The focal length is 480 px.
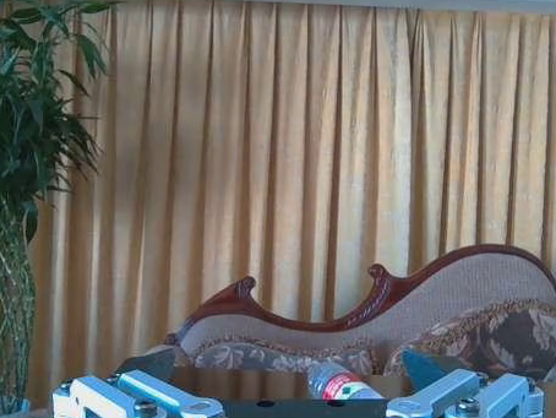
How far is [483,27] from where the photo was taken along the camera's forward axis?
9.110 feet

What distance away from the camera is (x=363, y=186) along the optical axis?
263.4 centimetres

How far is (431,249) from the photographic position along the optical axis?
2.656 m

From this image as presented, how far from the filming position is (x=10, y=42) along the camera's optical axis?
2018 mm

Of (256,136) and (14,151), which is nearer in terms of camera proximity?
(14,151)

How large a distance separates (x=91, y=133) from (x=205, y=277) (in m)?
1.000

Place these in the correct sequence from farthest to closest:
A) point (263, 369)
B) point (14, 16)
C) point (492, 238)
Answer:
1. point (492, 238)
2. point (14, 16)
3. point (263, 369)

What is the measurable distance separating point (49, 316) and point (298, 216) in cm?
145.3

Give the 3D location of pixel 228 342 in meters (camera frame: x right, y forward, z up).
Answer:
(-0.189, 1.801, -0.509)

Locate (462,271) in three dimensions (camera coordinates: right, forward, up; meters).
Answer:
(0.790, 2.072, -0.270)

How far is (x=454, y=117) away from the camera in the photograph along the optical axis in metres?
2.728

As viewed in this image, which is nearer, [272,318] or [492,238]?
[272,318]

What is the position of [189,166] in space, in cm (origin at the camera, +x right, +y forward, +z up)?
(-48.4, 264.5, 23.0)

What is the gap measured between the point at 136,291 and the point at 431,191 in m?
1.708

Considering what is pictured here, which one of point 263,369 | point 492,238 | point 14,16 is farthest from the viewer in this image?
point 492,238

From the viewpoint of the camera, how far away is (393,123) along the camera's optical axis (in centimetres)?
266.3

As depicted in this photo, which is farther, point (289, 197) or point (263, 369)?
point (289, 197)

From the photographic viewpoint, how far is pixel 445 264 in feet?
6.916

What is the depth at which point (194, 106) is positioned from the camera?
8.748ft

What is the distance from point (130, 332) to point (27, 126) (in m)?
1.239

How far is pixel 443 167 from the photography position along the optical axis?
2703mm

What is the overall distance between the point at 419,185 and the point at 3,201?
2028 mm

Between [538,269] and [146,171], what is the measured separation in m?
1.973
